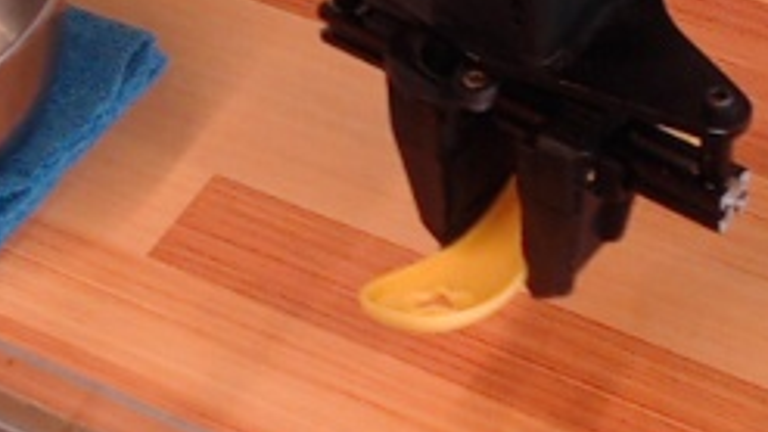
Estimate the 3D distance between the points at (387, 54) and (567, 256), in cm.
5.5
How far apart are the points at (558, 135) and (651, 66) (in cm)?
2.3
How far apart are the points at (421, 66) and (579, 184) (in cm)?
4.2
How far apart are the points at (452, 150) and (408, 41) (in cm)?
2.7
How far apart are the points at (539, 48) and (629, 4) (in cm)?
2.6
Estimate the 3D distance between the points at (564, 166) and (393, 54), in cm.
4.5
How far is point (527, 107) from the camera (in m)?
0.38
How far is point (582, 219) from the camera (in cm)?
37.6
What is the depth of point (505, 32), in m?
0.36
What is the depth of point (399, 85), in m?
0.39
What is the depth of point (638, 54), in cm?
36.2
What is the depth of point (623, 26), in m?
0.37
